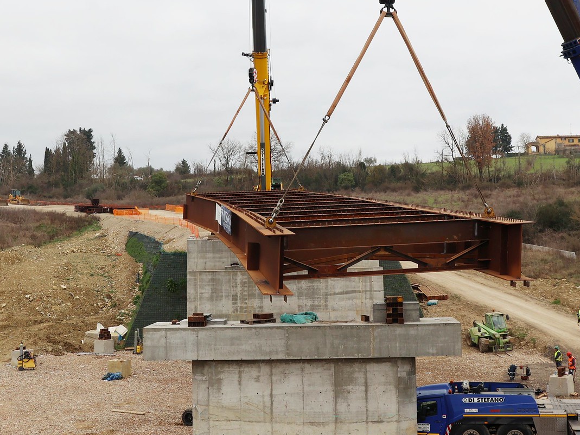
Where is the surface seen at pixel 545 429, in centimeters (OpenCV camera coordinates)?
(597, 491, 1522)

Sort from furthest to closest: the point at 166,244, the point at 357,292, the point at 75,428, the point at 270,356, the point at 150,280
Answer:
the point at 166,244
the point at 150,280
the point at 357,292
the point at 75,428
the point at 270,356

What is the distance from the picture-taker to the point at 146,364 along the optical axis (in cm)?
2595

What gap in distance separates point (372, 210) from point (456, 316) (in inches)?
620

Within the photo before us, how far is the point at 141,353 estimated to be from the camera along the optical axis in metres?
27.3

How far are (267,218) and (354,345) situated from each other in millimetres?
3693

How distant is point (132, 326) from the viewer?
96.9 ft

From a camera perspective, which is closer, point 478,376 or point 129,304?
point 478,376

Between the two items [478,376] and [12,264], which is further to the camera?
[12,264]

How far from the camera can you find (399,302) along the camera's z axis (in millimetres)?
15387

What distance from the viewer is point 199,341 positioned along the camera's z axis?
1543cm

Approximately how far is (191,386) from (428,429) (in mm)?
10238

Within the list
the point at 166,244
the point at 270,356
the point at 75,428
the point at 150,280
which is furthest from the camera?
the point at 166,244

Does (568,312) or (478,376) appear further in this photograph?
(568,312)

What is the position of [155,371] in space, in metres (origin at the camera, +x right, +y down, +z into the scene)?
(-4.98, 5.68, 24.92)

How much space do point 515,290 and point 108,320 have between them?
22.4 metres

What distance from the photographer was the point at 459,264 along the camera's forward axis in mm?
11890

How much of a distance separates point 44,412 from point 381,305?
36.3ft

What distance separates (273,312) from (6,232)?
40.9 meters

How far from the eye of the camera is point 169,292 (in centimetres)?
3001

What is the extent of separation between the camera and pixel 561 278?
124 ft

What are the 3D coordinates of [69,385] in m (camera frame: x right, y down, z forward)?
(-7.49, 5.68, 22.96)

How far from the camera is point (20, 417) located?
19.6 metres
